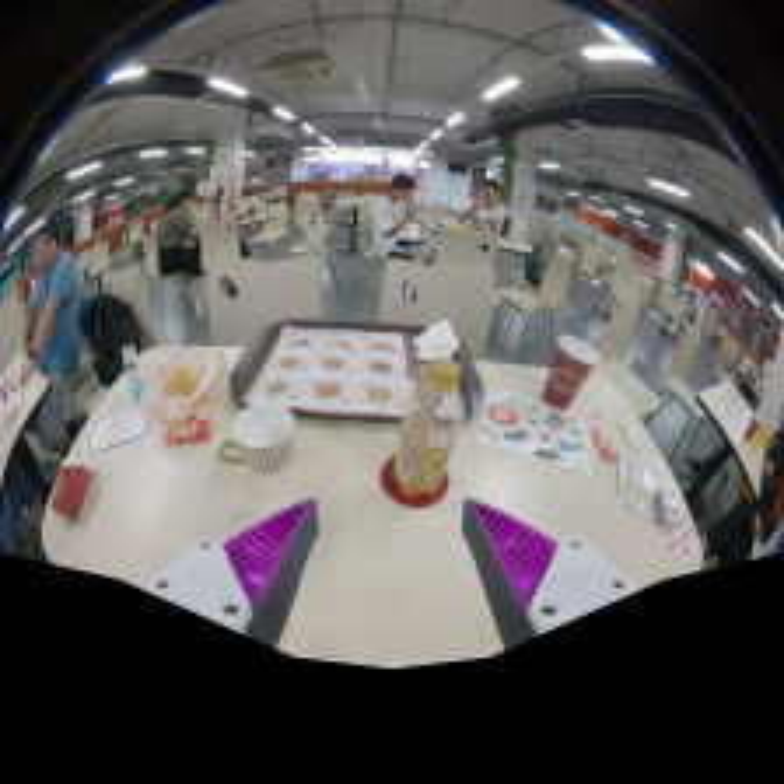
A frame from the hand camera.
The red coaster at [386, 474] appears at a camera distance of 387 millimeters.
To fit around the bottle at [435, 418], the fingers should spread 49 millimeters.
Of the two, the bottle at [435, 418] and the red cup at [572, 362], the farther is the red cup.
